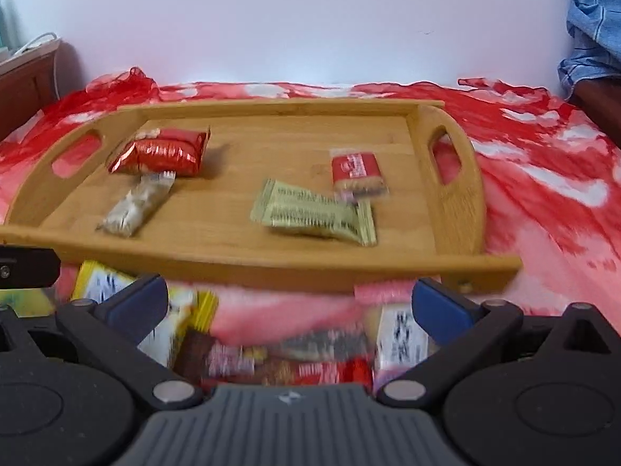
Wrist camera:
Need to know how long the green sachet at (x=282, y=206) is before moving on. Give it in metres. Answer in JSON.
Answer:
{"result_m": 0.08}
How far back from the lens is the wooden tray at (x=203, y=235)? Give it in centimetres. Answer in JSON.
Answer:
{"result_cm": 26}
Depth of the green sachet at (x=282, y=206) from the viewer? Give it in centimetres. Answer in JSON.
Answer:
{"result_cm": 25}
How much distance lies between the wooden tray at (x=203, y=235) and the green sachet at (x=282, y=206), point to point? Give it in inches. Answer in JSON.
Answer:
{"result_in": 2}
